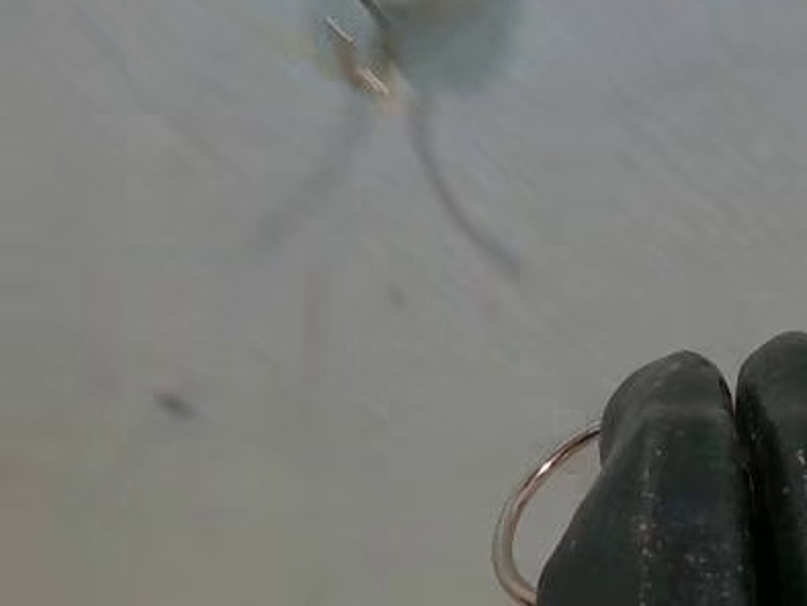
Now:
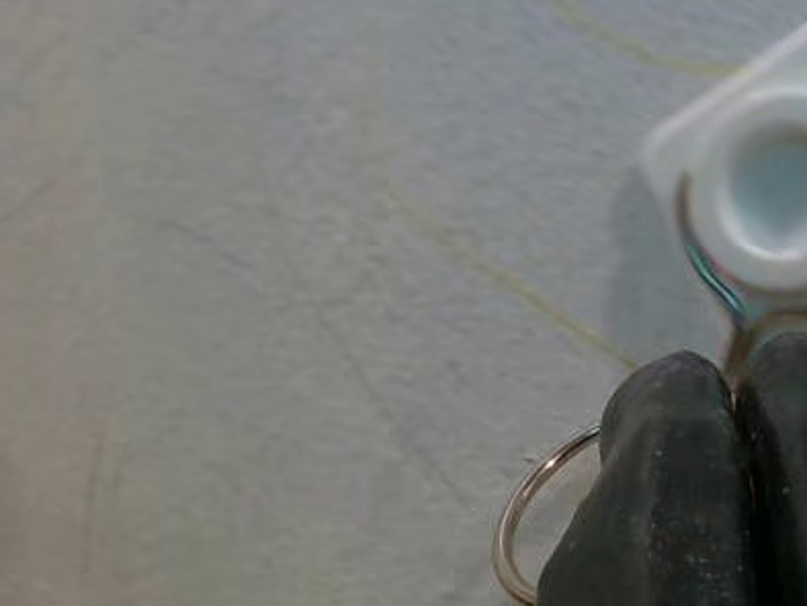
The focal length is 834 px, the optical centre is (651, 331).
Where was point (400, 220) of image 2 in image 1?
out of view
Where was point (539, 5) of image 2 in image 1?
out of view
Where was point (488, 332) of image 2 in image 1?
[227, 64]
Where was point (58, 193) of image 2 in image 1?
out of view
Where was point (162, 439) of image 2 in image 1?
out of view
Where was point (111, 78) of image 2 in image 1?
out of view
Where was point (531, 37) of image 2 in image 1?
out of view
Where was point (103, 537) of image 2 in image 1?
out of view
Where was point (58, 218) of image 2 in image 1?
out of view
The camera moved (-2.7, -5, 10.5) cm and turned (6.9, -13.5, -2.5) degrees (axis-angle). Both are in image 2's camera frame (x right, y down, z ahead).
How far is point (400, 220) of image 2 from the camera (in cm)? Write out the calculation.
Same point in image 1: out of view, so can't triangulate
Depth ≈ 17.2 cm
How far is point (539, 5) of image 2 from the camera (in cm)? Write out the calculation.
Same point in image 1: out of view, so can't triangulate
Depth ≈ 15.2 cm
